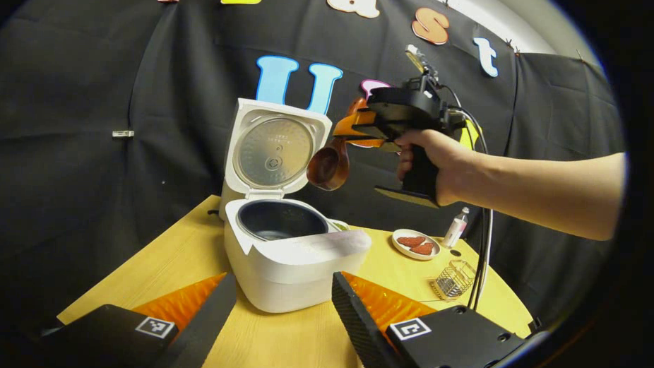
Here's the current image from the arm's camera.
1. How much distance separates the camera from pixel (270, 33)?
(a) 35 cm (b) 68 cm (c) 18 cm
b
2. Less than 200 cm between the lens and the little white bottle located at (456, 228)?
(a) No (b) Yes
b
3. Nearer to camera: pixel (359, 323), or pixel (265, 254)?
(a) pixel (265, 254) (b) pixel (359, 323)
b
4. Quick one: depth of pixel (191, 300)?
(a) 52 cm (b) 16 cm (c) 29 cm (d) 9 cm
d
5. Nearer to camera: pixel (157, 190), or pixel (255, 306)?
(a) pixel (255, 306) (b) pixel (157, 190)
a
6. Where along the depth axis is pixel (159, 181), counting from the camera?
(a) 41 cm (b) 74 cm
b
7. Please give distance of pixel (359, 323) from the little white bottle located at (456, 228).
(a) 90 cm (b) 141 cm
a
